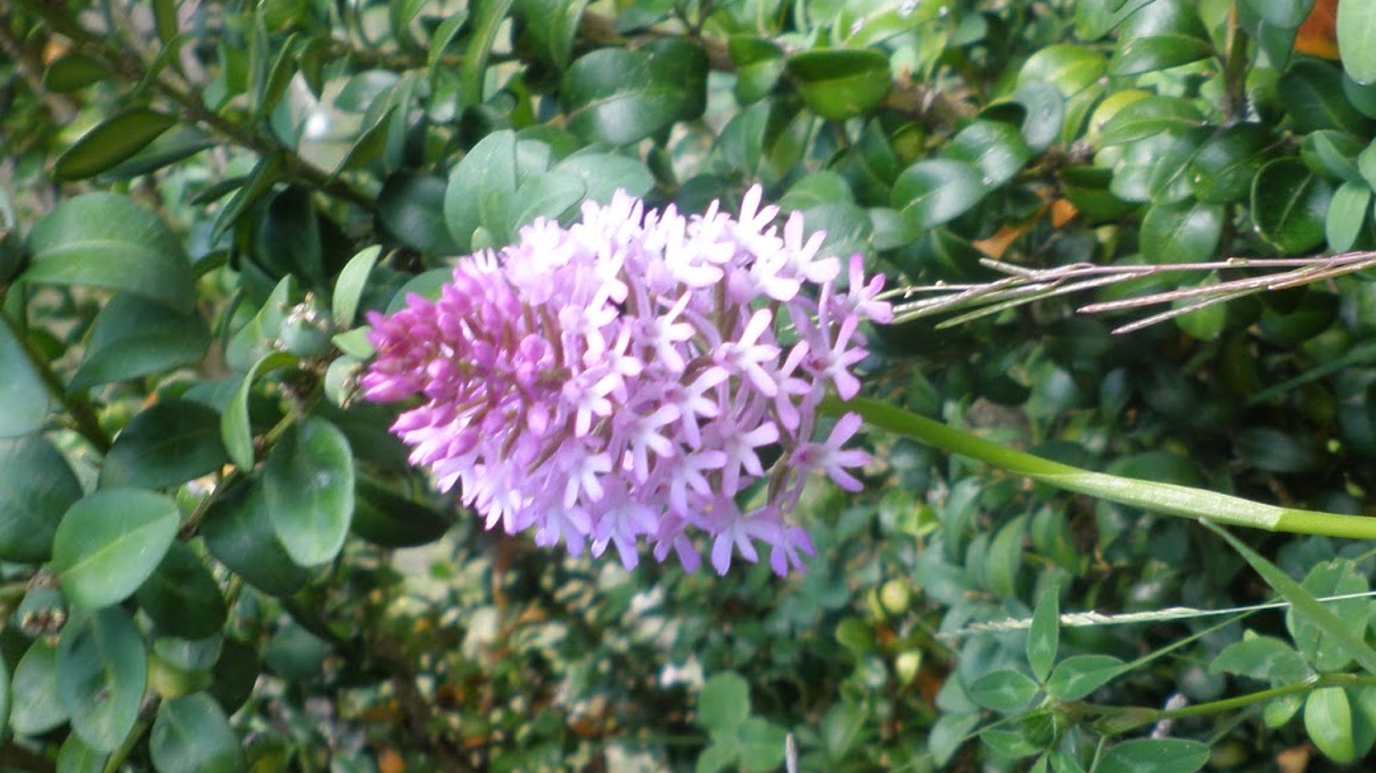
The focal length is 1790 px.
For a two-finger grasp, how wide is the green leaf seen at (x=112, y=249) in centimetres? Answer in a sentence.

My estimate is 1.1 centimetres.

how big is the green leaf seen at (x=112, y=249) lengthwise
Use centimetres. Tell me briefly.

Around 2.0 centimetres, longest side.

